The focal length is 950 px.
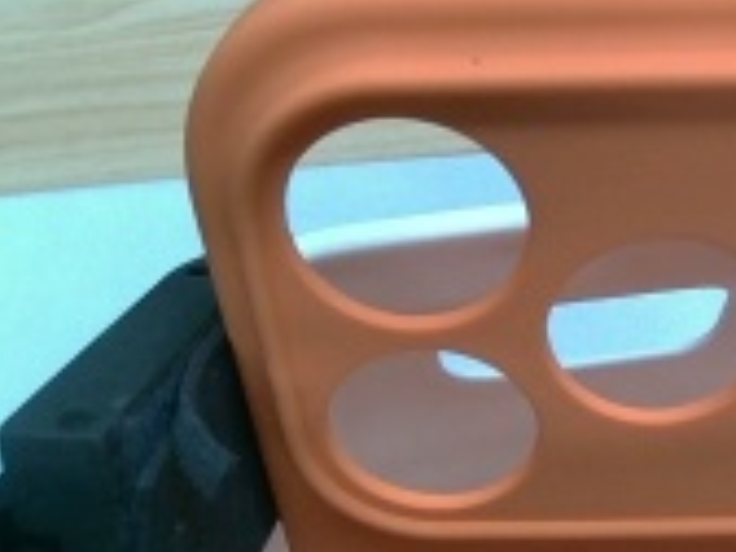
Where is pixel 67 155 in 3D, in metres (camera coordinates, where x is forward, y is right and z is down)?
(0.261, -0.073, -0.030)

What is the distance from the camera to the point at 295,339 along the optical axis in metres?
0.08

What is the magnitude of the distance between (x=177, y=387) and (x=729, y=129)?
0.04 m

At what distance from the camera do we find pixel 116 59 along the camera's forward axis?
0.27 m

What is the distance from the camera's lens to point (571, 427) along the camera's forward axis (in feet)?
0.25

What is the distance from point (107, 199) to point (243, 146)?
16.7 centimetres

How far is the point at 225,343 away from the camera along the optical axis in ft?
0.27

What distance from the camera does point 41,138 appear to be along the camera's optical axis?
0.27 m

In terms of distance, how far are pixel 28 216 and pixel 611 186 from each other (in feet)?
0.61

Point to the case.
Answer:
(698, 37)

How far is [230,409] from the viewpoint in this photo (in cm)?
8.3

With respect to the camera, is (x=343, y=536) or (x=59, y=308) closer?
(x=343, y=536)

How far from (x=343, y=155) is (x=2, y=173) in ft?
0.28

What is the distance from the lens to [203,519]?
0.261 feet

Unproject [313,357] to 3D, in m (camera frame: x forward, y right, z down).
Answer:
(0.080, -0.004, 0.007)

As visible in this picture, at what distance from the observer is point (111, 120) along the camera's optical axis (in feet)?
0.87
